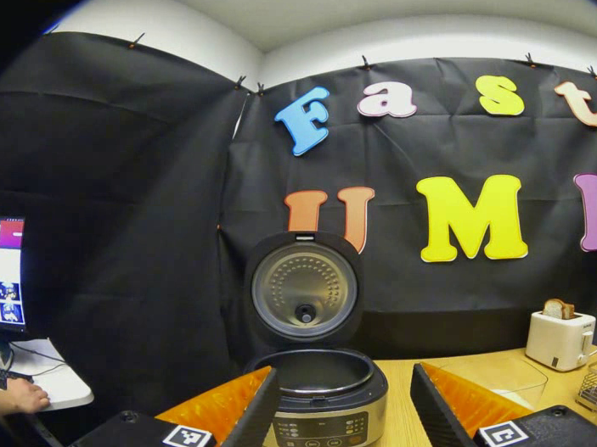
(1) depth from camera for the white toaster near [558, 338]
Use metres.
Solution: Its depth is about 0.344 m.
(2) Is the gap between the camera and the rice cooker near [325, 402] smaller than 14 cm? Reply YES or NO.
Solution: NO
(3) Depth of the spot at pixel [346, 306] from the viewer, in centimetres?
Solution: Depth: 46.3 cm.
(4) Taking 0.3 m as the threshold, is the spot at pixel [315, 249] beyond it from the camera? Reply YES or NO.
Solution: YES
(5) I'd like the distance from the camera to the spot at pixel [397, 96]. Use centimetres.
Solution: About 86.3 cm from the camera.
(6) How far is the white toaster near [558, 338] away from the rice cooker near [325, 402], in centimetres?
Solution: I get 58.3 cm.
